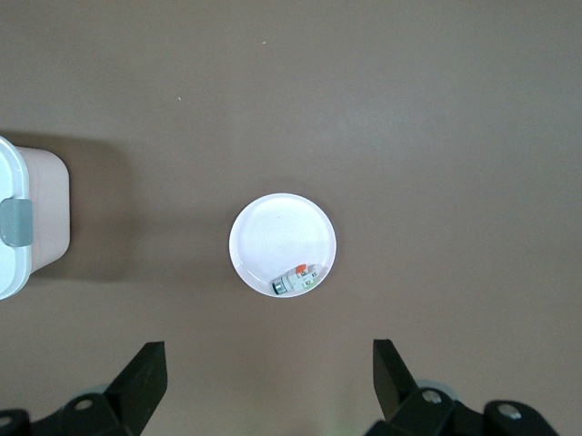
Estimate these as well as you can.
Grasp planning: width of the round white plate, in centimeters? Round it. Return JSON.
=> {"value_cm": 19}
